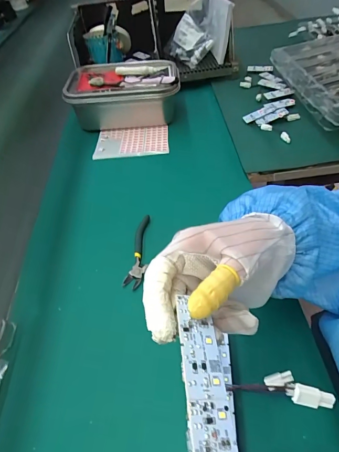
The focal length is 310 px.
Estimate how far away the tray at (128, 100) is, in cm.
70.5
